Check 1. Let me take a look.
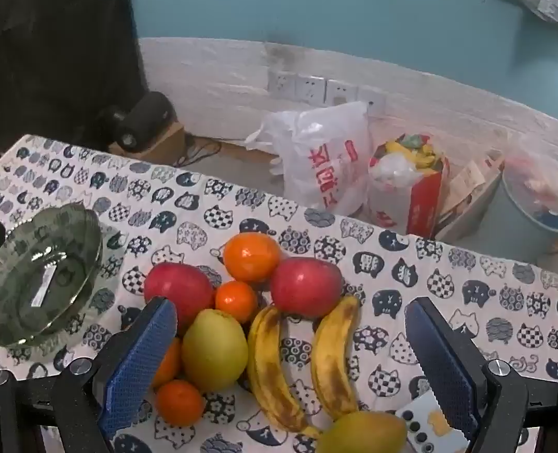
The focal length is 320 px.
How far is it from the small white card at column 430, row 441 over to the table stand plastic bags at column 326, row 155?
As the crow flies, the small white card at column 430, row 441 to the table stand plastic bags at column 326, row 155 is 26.4 inches.
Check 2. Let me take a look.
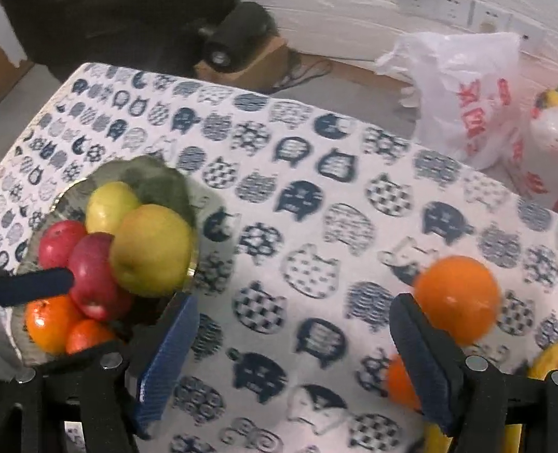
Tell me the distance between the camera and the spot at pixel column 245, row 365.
The camera sees the spot at pixel column 245, row 365 at a depth of 8.6 inches.
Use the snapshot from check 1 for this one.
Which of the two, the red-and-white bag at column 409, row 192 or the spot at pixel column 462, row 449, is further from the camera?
Between the red-and-white bag at column 409, row 192 and the spot at pixel column 462, row 449, the greater distance from the camera belongs to the red-and-white bag at column 409, row 192.
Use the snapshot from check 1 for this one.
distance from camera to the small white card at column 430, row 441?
The z-distance from the camera to the small white card at column 430, row 441 is 9.6 inches.
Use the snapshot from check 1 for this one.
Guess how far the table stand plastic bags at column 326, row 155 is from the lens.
The z-distance from the camera to the table stand plastic bags at column 326, row 155 is 30.8 inches.
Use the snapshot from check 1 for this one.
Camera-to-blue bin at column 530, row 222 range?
The distance from the camera to the blue bin at column 530, row 222 is 21.7 inches.
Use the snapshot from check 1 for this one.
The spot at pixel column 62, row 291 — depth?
From the lens, the spot at pixel column 62, row 291 is about 14.2 inches away.
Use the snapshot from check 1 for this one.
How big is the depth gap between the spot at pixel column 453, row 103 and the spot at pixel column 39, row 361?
The additional distance from the camera to the spot at pixel column 453, row 103, beyond the spot at pixel column 39, row 361, is 15.8 inches.
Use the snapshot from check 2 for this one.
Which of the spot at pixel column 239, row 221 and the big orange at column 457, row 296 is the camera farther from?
As for the spot at pixel column 239, row 221 and the big orange at column 457, row 296, the farther away is the spot at pixel column 239, row 221.
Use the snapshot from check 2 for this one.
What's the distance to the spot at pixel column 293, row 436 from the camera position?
The distance from the camera to the spot at pixel column 293, row 436 comes out to 7.8 inches.
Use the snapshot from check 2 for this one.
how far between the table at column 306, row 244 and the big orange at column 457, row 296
Going straight from the table at column 306, row 244 to the big orange at column 457, row 296 covers 4.7 inches.
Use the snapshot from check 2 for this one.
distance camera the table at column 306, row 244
The range from the camera to the table at column 306, row 244 is 9.7 inches.
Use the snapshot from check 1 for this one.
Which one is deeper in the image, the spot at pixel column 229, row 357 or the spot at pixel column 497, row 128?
Between the spot at pixel column 497, row 128 and the spot at pixel column 229, row 357, the more distant from the lens is the spot at pixel column 497, row 128.
